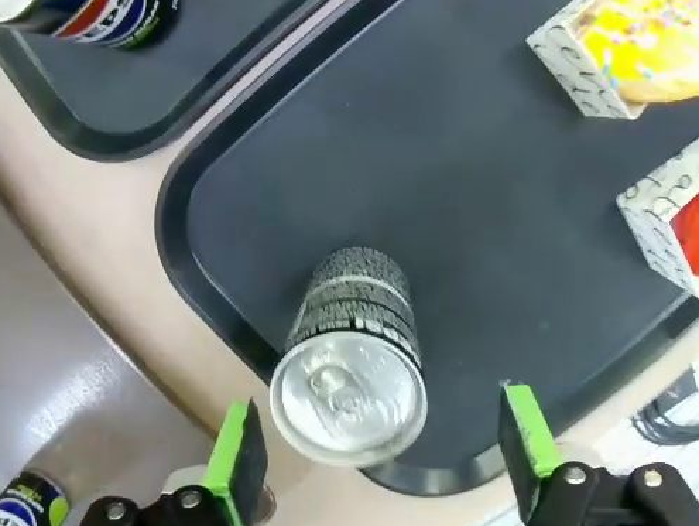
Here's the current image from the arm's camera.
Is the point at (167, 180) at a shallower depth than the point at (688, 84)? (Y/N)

N

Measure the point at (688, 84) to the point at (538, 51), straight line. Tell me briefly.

~3.5 inches

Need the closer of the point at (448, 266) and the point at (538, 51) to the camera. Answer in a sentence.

The point at (538, 51) is the nearer one.

